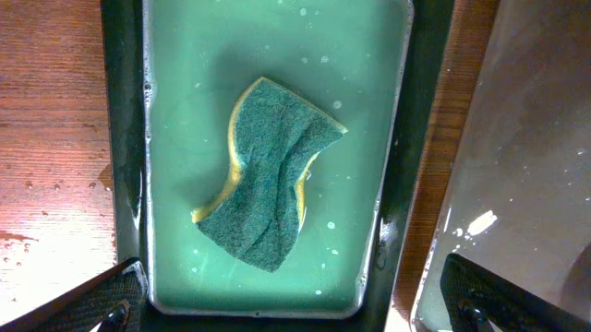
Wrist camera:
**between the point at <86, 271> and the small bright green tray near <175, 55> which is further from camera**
The point at <86, 271>

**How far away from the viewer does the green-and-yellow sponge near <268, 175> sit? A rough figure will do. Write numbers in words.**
Twenty centimetres

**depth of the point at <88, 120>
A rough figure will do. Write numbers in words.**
Twenty-one centimetres

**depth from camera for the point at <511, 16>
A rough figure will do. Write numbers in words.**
Twenty-one centimetres

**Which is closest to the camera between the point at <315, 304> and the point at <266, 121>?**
The point at <266, 121>

